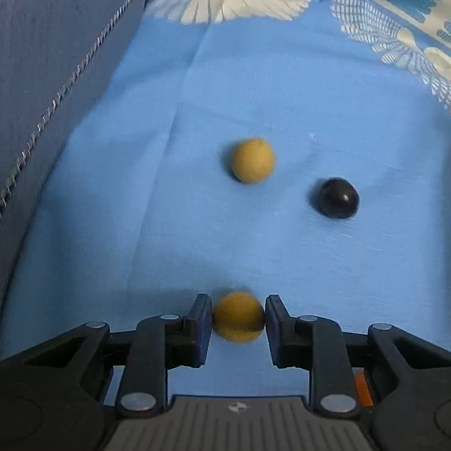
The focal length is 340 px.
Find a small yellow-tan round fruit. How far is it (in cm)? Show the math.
Position in the image: (239, 321)
Edge pixels: (238, 291), (238, 343)
Apparent span = 343 - 291 = 52 px
Physical span: about 2.3 cm
Distance from the camera = focal length * physical span / apparent span = 340 * 2.3 / 52 = 15.0 cm
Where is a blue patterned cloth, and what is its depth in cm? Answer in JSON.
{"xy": [295, 107], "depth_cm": 25.2}
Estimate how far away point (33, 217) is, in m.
0.179
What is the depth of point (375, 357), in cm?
8.2
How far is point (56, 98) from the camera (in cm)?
16.8
